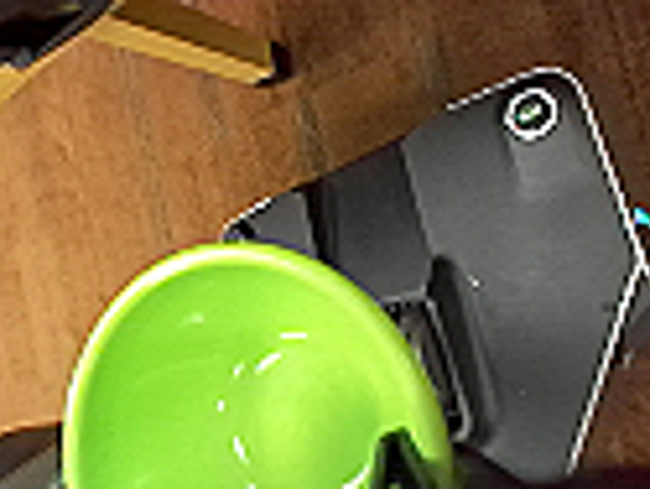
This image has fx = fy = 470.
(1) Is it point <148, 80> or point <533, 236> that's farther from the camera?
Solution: point <148, 80>
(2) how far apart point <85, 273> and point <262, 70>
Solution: 113.1cm
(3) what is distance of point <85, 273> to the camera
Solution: 172.7cm
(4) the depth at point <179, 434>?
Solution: 16.3cm
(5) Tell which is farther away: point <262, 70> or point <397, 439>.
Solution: point <262, 70>
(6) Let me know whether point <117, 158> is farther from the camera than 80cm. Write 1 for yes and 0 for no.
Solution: 1
